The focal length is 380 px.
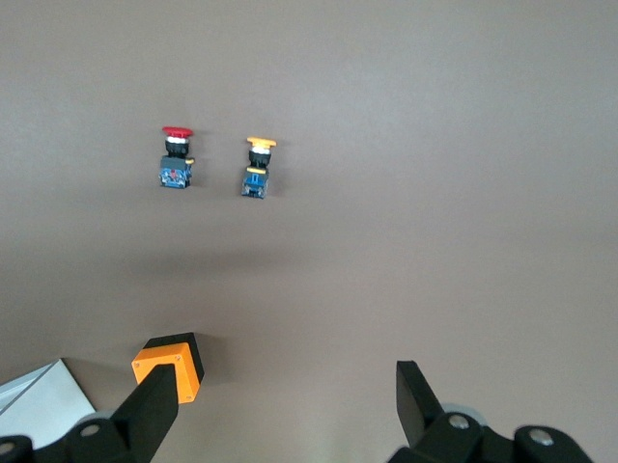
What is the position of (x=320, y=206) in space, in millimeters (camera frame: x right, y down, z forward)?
(12, -37, 533)

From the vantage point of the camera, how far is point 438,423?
10.5 centimetres

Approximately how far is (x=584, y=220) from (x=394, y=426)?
1.454ft

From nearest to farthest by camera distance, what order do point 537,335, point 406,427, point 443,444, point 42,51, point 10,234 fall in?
1. point 443,444
2. point 406,427
3. point 42,51
4. point 10,234
5. point 537,335

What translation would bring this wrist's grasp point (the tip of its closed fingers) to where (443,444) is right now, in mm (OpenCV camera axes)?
(45, -5, -69)

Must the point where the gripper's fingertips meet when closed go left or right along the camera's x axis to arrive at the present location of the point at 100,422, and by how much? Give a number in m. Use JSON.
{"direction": "left", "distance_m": 0.050}

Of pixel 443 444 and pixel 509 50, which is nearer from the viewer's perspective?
pixel 443 444

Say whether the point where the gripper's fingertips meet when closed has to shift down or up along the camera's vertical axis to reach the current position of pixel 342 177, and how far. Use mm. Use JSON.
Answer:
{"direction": "up", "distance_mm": 137}

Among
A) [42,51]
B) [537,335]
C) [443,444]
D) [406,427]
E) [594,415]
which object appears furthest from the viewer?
[594,415]

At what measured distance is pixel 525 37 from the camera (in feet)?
1.60

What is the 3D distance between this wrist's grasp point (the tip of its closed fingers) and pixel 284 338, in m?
0.43

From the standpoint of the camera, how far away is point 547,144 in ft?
1.71

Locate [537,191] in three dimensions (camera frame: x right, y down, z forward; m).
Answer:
(0.327, -0.060, 0.537)

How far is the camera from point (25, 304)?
0.55 metres

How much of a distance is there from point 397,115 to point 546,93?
205mm

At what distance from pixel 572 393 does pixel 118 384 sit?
74.6 cm

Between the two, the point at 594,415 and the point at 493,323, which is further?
the point at 594,415

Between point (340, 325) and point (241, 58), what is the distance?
406mm

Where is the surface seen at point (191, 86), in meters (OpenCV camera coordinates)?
(-0.158, -0.194, 0.491)

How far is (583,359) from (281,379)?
49.4cm

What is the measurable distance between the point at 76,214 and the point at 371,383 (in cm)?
51.4

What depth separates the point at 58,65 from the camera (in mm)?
479

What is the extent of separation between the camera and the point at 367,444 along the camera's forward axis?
0.63m

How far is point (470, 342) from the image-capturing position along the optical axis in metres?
0.59

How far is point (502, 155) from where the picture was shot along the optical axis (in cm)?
52.3

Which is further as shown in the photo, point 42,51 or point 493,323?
point 493,323

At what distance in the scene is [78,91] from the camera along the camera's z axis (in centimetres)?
48.8
